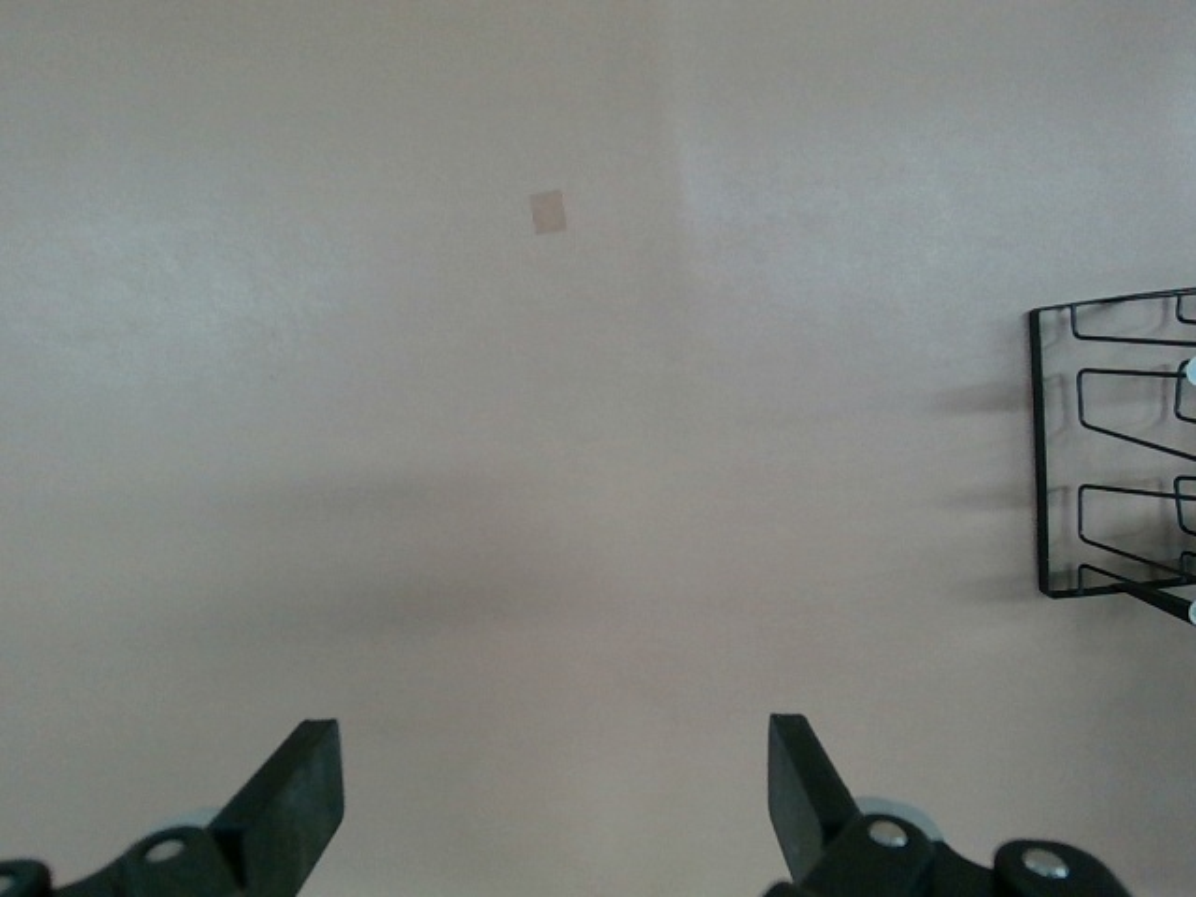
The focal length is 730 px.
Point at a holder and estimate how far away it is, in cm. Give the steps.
Pixel: (1103, 458)
Edge pixels: (1111, 298), (1111, 593)
Span in pixels = 593 - 298 = 295 px
Actual span ~ 22.8 cm
Depth = focal length * actual span / span in pixels = 730 * 22.8 / 295 = 56.4 cm
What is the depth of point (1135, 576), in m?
0.564
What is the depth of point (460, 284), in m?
0.553
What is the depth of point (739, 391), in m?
0.557
